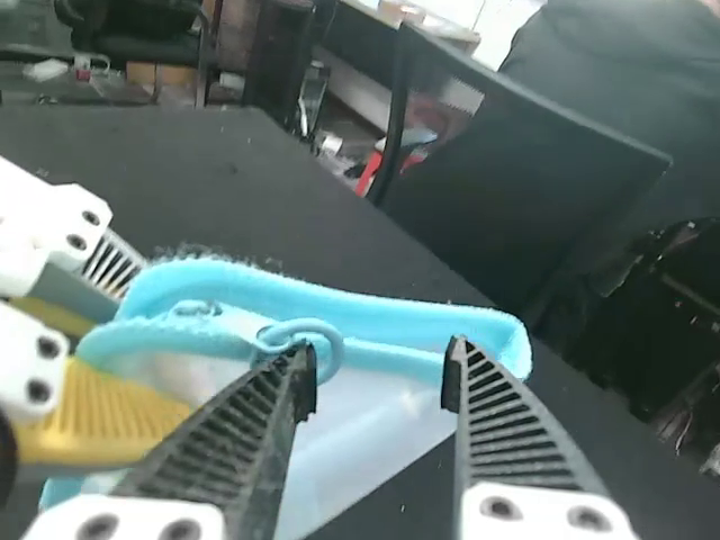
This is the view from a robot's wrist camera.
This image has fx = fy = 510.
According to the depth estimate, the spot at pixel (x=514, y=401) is 106mm from the camera.
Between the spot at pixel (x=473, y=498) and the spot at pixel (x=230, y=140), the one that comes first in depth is the spot at pixel (x=473, y=498).
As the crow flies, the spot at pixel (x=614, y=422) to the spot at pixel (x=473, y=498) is 435mm.
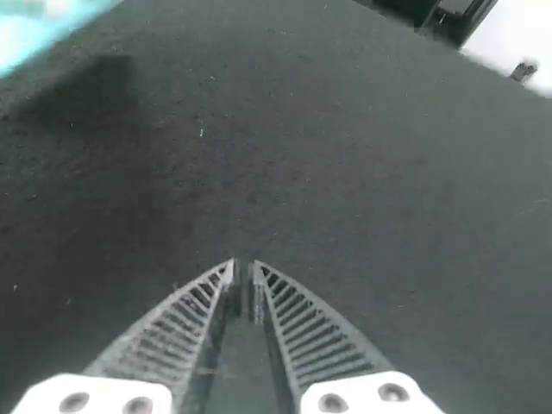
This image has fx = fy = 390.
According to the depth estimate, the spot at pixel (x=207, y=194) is 234mm from the camera.
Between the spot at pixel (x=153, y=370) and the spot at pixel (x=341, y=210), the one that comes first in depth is the spot at pixel (x=153, y=370).
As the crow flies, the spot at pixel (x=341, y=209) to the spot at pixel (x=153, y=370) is 183mm.
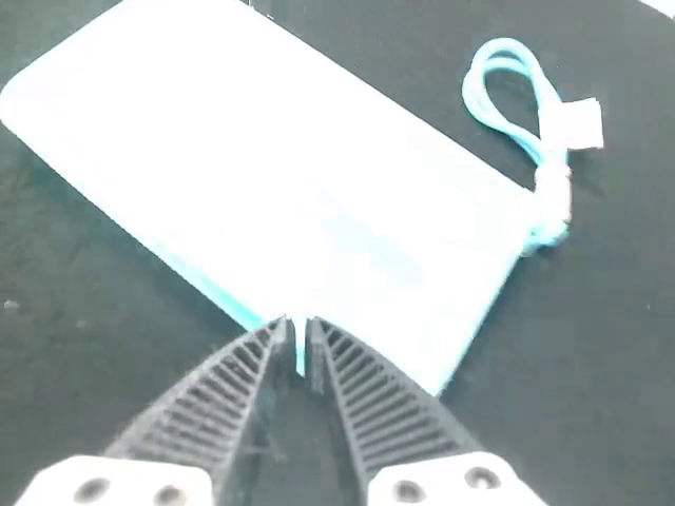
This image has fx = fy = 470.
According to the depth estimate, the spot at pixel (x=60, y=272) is 182mm from the camera.
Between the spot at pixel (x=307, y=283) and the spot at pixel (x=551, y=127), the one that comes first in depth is the spot at pixel (x=307, y=283).
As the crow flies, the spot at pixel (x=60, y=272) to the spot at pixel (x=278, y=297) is 84mm.
